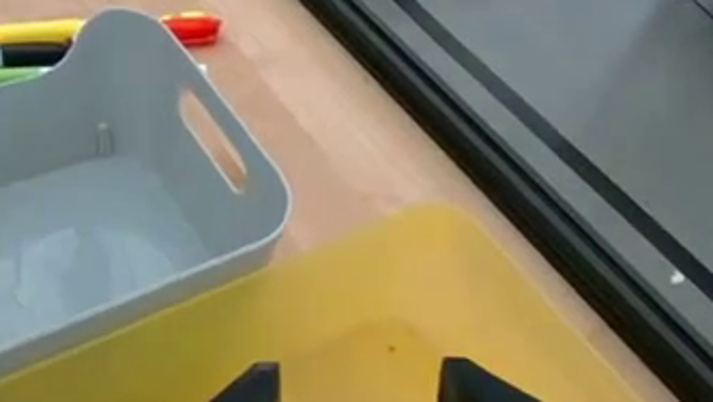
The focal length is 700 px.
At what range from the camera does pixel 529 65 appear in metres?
2.043

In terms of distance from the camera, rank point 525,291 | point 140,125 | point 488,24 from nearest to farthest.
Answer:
point 525,291 → point 140,125 → point 488,24

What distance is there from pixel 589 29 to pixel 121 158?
83.67 inches

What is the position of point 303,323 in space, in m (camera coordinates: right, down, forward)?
(-0.022, 0.050, 0.277)

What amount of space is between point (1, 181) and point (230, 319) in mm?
145

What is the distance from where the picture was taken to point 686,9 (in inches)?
96.02

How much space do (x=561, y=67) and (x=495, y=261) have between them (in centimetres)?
191.0

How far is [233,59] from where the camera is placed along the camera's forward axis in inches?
16.36

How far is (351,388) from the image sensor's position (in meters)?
0.287

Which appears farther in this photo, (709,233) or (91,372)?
(709,233)

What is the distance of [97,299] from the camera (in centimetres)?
28.5

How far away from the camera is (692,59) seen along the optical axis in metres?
2.250

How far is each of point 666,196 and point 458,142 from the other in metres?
1.573

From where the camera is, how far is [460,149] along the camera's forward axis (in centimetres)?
39.2

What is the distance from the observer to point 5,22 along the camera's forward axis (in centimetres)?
39.3

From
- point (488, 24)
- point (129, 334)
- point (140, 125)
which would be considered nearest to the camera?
point (129, 334)

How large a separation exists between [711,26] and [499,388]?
262.4cm

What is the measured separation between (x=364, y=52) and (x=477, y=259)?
199 mm

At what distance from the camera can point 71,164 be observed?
32.6 cm

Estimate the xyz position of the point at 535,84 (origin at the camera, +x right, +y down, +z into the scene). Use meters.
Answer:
(0.480, -0.309, 1.987)

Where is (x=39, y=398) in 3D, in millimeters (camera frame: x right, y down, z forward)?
(-99, 61, 203)

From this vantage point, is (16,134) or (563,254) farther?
(563,254)

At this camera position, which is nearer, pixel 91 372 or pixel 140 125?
pixel 91 372
